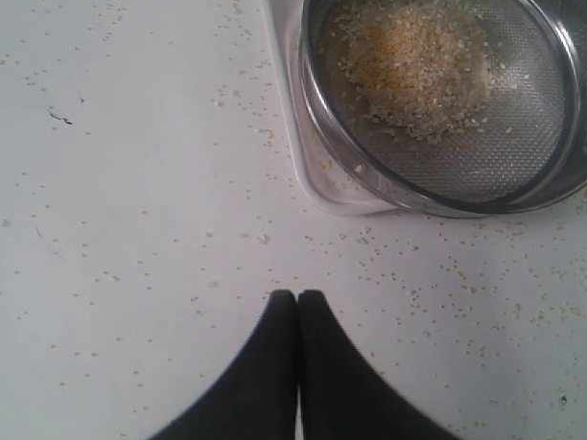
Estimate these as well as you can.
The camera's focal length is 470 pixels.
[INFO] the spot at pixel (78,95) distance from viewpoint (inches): 11.3
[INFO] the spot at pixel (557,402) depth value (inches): 12.3
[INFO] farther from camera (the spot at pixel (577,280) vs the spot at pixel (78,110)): spot at pixel (577,280)
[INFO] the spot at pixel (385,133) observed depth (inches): 11.8
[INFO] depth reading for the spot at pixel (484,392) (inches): 12.0
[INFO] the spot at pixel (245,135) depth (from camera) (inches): 11.9
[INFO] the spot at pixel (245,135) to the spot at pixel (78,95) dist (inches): 4.1
